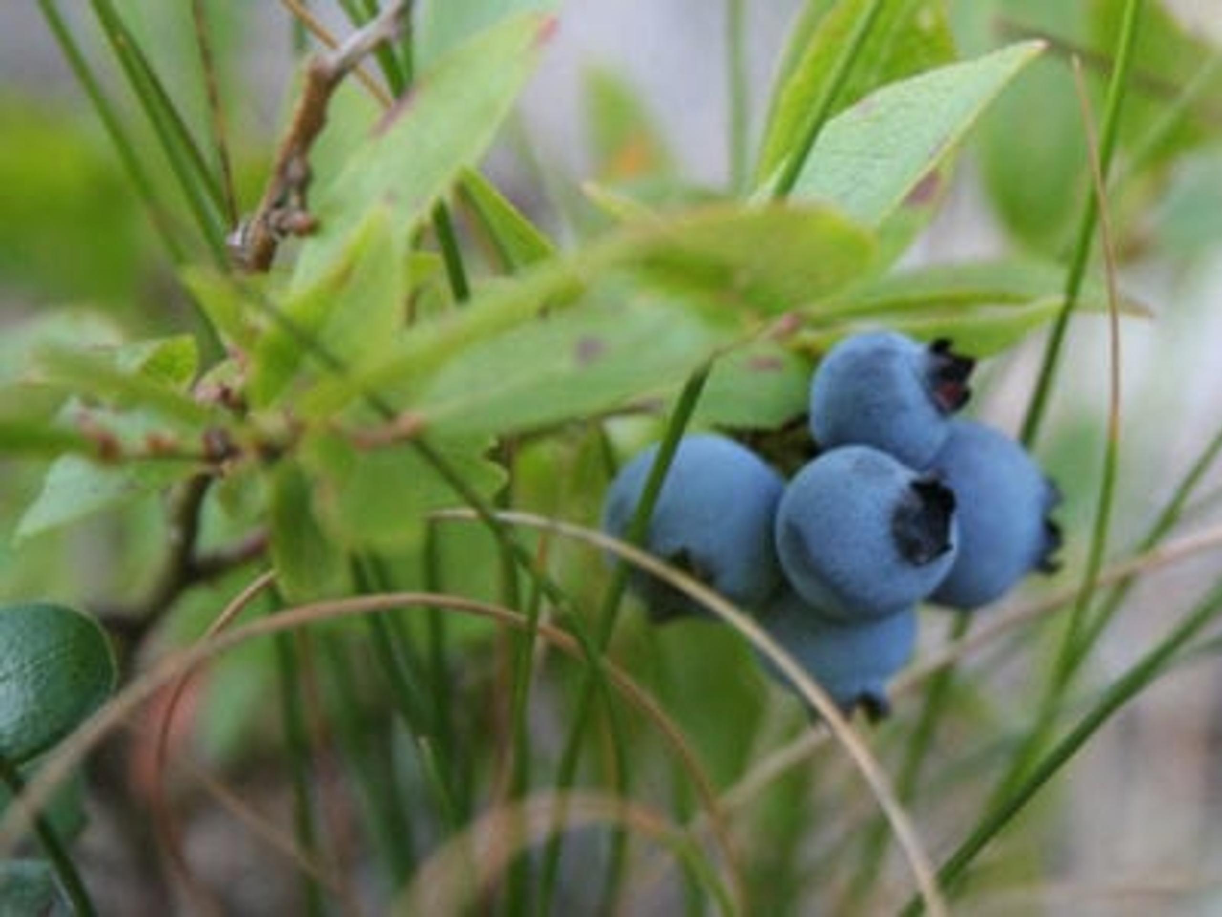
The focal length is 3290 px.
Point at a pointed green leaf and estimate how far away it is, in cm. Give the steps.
Position in the image: (565, 371)
Edge pixels: (411, 408), (704, 334)
Apparent size = sqrt((704 - 411)^2 + (408 - 334)^2) = 302 px
True size: about 1.2 cm
Distance from the camera = focal length * true size / apparent size = 3290 * 1.2 / 302 = 13.1 cm
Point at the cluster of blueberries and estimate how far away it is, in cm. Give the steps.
Position in the image: (853, 516)
Edge pixels: (633, 578), (1040, 472)
Apparent size = sqrt((1040 - 633)^2 + (578 - 472)^2) = 421 px
True size: about 1.9 cm
Distance from the camera = focal length * true size / apparent size = 3290 * 1.9 / 421 = 14.8 cm
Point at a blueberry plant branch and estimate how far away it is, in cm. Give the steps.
Position in the image: (180, 565)
Edge pixels: (121, 655), (215, 479)
Apparent size = sqrt((215 - 121)^2 + (655 - 479)^2) = 200 px
True size: about 1.0 cm
Distance from the camera = focal length * true size / apparent size = 3290 * 1.0 / 200 = 16.4 cm
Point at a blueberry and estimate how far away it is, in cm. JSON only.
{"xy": [704, 521], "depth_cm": 15.1}
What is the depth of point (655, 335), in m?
0.129
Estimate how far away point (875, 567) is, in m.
0.146
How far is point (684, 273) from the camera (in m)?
0.129
